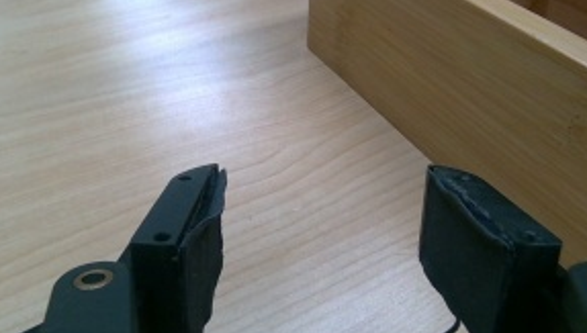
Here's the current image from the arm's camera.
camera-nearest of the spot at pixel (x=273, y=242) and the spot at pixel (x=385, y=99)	the spot at pixel (x=273, y=242)
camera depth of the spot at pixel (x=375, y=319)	0.151 m
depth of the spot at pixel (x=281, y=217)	0.182 m
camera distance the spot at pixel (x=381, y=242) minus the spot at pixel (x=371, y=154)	-0.034 m
